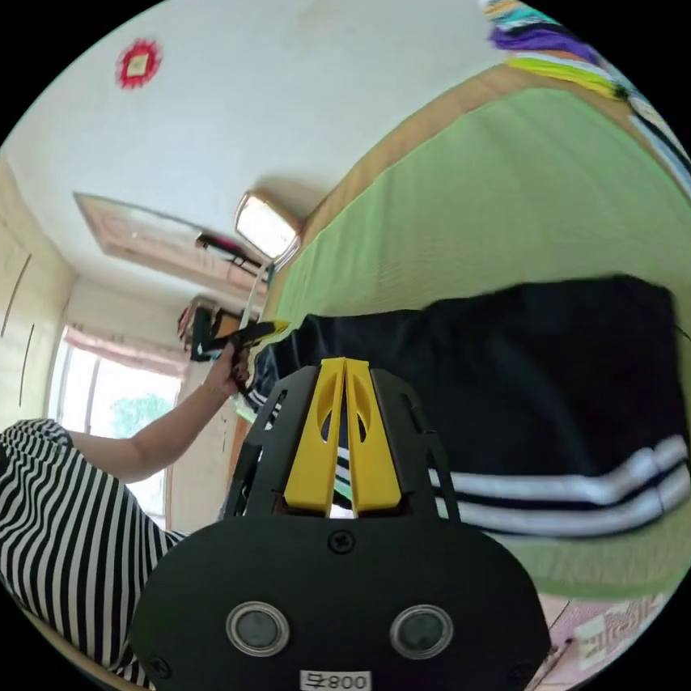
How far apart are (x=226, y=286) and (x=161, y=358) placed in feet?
4.033

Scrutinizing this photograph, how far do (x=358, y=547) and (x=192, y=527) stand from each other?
3.435 metres

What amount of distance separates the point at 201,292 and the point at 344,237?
73.14 inches

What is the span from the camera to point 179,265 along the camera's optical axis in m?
1.539

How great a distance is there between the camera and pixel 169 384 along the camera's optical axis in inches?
83.81

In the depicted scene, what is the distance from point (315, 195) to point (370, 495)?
94.4cm

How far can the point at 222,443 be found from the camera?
7.665 ft

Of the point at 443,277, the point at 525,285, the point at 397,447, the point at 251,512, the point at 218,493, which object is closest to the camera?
the point at 251,512

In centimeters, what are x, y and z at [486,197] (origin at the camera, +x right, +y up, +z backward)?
(16.0, 17.3, -20.0)

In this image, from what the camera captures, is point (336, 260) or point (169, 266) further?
point (169, 266)

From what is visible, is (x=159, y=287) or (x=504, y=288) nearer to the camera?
(x=504, y=288)

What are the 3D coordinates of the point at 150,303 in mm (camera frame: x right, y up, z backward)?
(-2271, 554, -2047)

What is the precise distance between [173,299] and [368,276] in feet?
8.403

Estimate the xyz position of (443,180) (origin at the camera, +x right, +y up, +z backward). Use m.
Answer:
(0.141, 0.242, -0.264)

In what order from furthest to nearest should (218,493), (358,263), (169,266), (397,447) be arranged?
(218,493) > (169,266) > (358,263) > (397,447)

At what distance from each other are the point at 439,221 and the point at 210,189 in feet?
3.242

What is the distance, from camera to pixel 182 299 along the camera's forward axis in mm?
2009

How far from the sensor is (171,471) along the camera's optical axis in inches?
75.25

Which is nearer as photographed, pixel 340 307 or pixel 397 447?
pixel 397 447

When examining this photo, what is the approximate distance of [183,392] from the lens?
2.157 meters

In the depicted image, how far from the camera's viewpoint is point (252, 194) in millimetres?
737

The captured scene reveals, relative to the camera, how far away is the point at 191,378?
2.211m

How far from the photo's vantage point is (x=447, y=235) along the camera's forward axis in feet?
0.779
